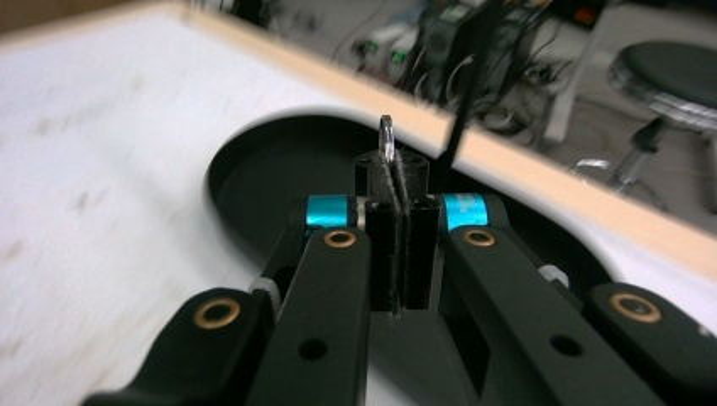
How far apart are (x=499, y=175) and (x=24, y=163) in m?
0.412

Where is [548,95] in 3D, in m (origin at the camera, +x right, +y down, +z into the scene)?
(0.851, -0.481, 1.620)

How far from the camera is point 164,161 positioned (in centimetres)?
31.3

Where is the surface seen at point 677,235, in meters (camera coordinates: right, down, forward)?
(0.264, 0.026, 0.300)

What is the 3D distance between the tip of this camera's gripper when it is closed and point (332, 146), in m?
0.226

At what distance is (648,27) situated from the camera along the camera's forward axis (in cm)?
127.0

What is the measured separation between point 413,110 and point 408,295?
32.7cm

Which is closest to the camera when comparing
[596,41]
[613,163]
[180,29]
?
[180,29]

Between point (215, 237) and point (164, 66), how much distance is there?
0.927 feet

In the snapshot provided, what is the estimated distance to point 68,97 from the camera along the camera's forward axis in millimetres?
375

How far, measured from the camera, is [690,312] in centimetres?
24.4

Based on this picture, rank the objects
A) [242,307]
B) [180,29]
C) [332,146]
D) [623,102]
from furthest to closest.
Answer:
[623,102] > [180,29] > [332,146] > [242,307]

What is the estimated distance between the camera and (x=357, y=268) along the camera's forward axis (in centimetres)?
6.9

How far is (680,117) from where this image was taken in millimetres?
682

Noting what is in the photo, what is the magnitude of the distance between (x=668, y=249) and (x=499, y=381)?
1.041ft

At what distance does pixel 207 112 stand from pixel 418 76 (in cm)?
129.5

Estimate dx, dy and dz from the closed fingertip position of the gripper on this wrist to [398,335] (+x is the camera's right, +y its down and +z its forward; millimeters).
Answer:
(16, 70, 106)

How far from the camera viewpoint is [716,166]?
4.208 ft

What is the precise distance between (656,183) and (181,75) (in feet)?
4.718

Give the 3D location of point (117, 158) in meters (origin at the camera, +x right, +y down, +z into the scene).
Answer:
(-0.205, -0.039, 0.313)

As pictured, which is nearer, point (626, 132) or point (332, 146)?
point (332, 146)

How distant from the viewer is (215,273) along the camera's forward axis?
0.239 metres

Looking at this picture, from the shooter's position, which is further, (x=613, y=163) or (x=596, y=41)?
(x=596, y=41)

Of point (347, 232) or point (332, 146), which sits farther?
point (332, 146)

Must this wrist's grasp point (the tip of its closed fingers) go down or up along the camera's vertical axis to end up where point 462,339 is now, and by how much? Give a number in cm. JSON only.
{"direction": "down", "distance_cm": 2.0}

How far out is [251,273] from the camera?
9.44 inches

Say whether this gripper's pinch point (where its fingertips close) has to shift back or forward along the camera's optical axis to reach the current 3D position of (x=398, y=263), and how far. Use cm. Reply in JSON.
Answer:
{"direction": "back", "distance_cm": 2.0}
